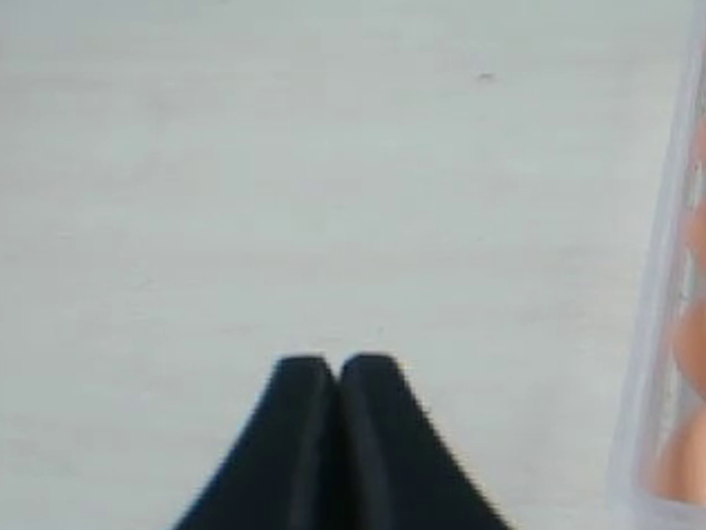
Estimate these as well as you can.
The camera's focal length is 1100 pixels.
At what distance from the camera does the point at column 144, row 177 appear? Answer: roughly 474 millimetres
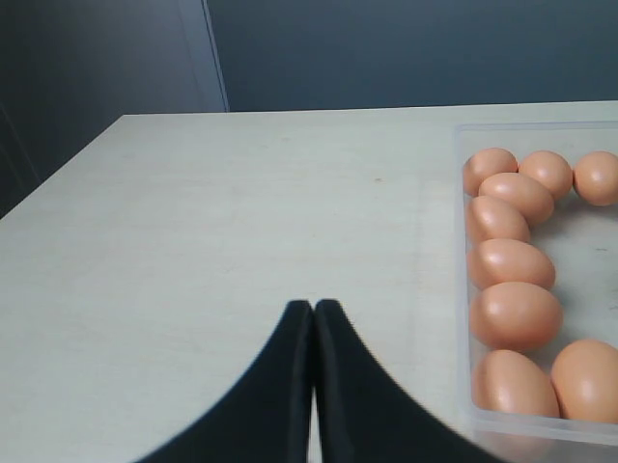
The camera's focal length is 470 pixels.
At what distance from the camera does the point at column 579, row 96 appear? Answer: roughly 1003 millimetres
